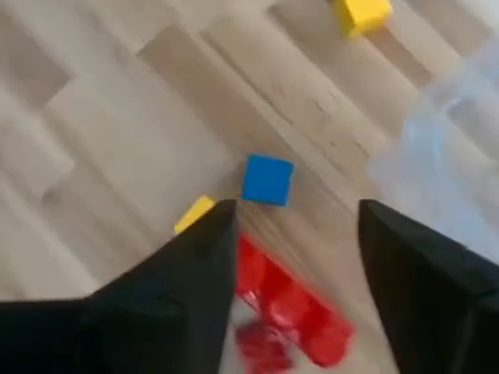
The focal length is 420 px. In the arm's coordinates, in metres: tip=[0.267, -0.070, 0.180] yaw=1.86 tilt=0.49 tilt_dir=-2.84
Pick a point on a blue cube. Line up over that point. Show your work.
Blue cube: at (269, 171)
Going straight down, the gripper lands at: (281, 206)
Error right in the picture ≈ -0.007 m
Error up in the picture ≈ 0.023 m
Picture right, in the arm's axes = (cos(yaw), sin(yaw)) = (cos(1.86), sin(1.86)) = (-0.285, 0.958)
Picture up, in the arm's axes = (-sin(yaw), cos(yaw)) = (-0.958, -0.285)
Move = error right × picture right + error up × picture up = -0.007 × (-0.285, 0.958) + 0.023 × (-0.958, -0.285) = (-0.020, -0.013) m
Goal = tip + move = (0.267, -0.070) + (-0.020, -0.013) = (0.247, -0.083) m
Distance to move = √((-0.020)² + (-0.013)²) = 0.024 m
Lined up to begin with (within 0.02 m)? 0.024 ≥ 0.02, so no
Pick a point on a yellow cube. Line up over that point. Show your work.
Yellow cube: at (363, 8)
Going straight down, the gripper lands at: (281, 206)
Error right in the picture ≈ 0.058 m
Error up in the picture ≈ 0.138 m
Picture right, in the arm's axes = (cos(yaw), sin(yaw)) = (cos(1.86), sin(1.86)) = (-0.285, 0.958)
Picture up, in the arm's axes = (-sin(yaw), cos(yaw)) = (-0.958, -0.285)
Move = error right × picture right + error up × picture up = 0.058 × (-0.285, 0.958) + 0.138 × (-0.958, -0.285) = (-0.149, 0.016) m
Goal = tip + move = (0.267, -0.070) + (-0.149, 0.016) = (0.118, -0.054) m
Distance to move = √((-0.149)² + 0.016²) = 0.150 m
Lined up to begin with (within 0.02 m)? 0.150 ≥ 0.02, so no
